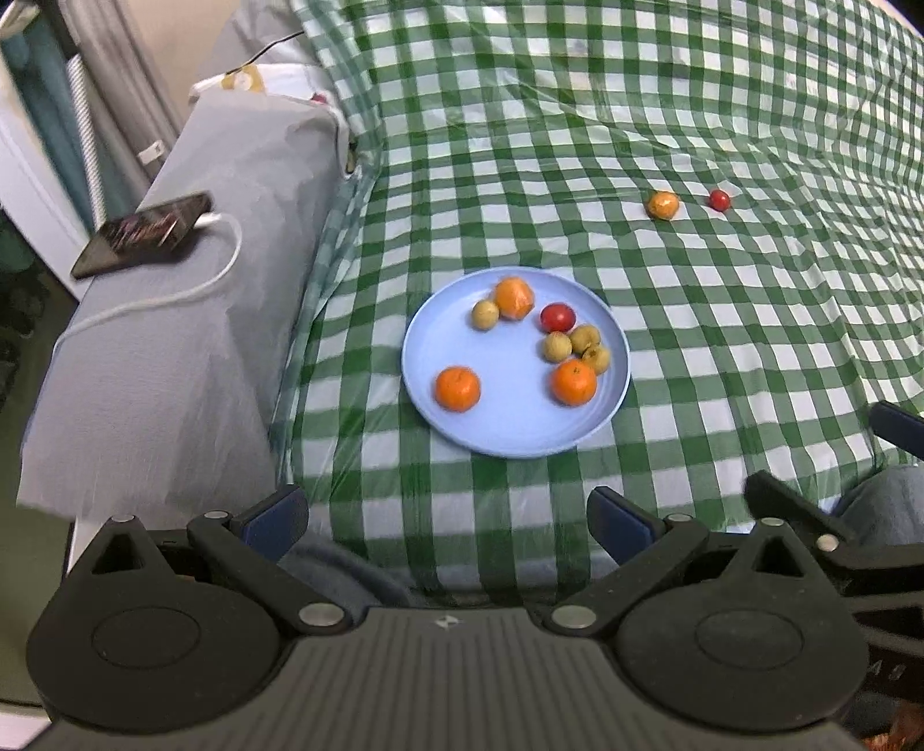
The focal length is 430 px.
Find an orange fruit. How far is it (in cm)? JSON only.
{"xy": [457, 389], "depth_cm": 34.1}
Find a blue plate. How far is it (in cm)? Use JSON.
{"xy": [518, 420], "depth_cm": 34.9}
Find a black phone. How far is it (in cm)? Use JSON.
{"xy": [152, 235], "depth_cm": 27.6}
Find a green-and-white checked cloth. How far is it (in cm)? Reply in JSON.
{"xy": [518, 131], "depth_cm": 55.8}
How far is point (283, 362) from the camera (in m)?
0.375
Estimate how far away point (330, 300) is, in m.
0.435
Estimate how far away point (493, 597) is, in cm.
30.6
